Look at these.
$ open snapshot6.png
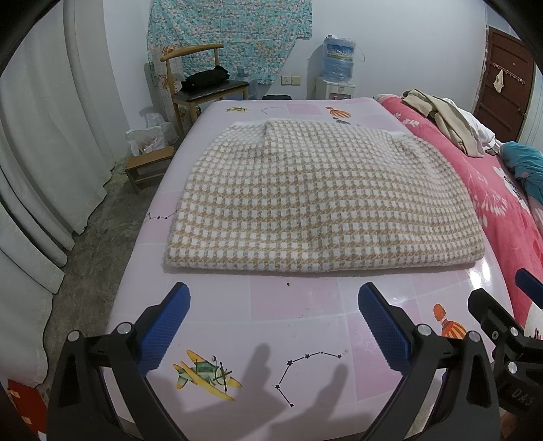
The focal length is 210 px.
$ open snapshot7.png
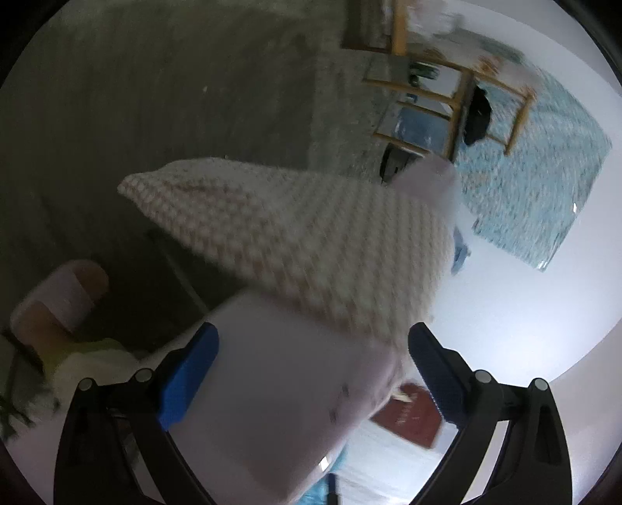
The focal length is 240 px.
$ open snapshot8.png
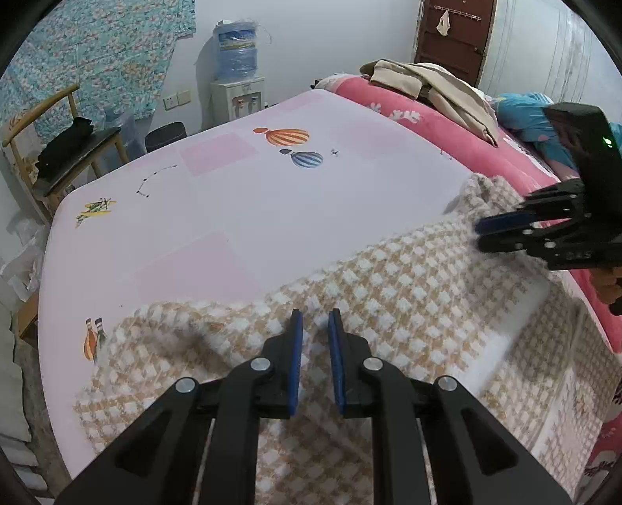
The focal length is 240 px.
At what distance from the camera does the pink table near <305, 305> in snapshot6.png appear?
I'd say 200 millimeters.
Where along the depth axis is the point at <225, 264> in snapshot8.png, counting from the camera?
181 millimeters, roughly.
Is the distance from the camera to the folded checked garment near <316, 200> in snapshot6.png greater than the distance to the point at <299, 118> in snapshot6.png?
No
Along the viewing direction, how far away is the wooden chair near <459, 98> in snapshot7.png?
Roughly 547 millimeters.
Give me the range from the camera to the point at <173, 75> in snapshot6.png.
Approximately 1112 millimeters.
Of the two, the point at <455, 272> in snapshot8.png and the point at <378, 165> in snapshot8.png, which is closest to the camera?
The point at <455, 272> in snapshot8.png, it seems.
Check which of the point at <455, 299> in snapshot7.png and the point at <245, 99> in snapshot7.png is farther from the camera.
The point at <455, 299> in snapshot7.png is further away.
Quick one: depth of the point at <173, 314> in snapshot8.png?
109 millimeters from the camera.
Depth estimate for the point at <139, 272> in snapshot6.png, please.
221 millimeters or so.
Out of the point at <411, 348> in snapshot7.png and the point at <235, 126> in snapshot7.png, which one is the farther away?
the point at <235, 126> in snapshot7.png
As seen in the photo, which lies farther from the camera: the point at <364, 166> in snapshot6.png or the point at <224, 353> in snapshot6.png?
The point at <364, 166> in snapshot6.png, by depth.
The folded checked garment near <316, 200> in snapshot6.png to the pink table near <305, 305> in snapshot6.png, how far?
That's roughly 116 millimeters.
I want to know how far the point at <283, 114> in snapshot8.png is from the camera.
Approximately 369 millimeters.
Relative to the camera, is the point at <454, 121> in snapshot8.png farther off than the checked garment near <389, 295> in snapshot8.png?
Yes
